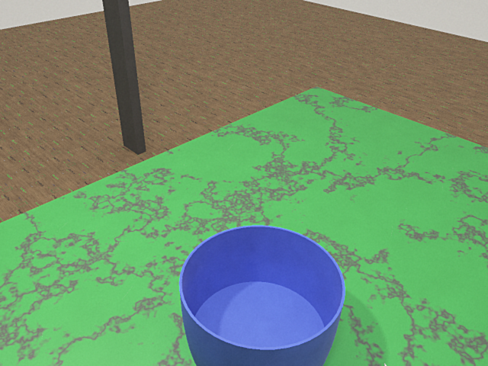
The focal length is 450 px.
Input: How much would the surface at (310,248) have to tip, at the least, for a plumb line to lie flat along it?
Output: about 0 deg
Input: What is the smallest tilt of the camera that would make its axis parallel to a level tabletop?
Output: about 34 deg
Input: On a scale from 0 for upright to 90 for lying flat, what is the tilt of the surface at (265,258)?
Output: about 3 deg
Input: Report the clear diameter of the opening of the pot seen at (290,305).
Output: about 17 cm
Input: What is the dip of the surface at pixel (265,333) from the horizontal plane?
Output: about 0 deg
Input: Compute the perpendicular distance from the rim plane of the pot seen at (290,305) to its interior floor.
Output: about 9 cm
